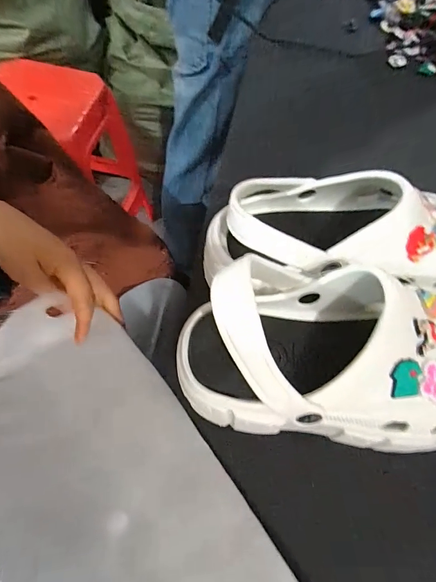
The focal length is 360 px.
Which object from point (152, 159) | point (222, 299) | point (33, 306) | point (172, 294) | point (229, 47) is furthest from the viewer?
point (152, 159)

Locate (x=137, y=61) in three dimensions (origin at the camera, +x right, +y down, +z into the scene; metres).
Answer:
(-0.242, -0.654, 1.204)

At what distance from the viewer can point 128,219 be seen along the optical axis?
2.640ft

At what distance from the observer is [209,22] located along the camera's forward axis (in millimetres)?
684

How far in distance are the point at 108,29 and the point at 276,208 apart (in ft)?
3.876

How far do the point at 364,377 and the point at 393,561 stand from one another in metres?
0.153

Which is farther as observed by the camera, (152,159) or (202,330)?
(152,159)

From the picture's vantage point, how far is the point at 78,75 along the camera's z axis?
1030mm

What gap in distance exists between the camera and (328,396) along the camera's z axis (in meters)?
0.210

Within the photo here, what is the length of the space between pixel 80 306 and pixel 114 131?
1.101m

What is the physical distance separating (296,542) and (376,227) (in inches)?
9.40

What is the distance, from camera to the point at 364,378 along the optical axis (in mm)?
211

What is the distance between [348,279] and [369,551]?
202mm

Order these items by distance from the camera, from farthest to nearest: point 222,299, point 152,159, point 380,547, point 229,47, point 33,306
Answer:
point 152,159 > point 229,47 > point 33,306 > point 380,547 > point 222,299

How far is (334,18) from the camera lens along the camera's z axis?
2.109 feet

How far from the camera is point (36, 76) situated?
1059 mm

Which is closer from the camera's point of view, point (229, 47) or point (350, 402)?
point (350, 402)

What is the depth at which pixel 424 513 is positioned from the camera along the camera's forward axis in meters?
0.248

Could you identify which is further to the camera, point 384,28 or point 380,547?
point 384,28

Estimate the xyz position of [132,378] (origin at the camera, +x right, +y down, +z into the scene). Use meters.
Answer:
(-0.077, 0.085, 0.313)

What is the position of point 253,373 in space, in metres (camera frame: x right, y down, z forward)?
(0.020, 0.052, 0.200)

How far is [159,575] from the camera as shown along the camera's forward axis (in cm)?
20.1

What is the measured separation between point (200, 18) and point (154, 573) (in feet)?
2.625
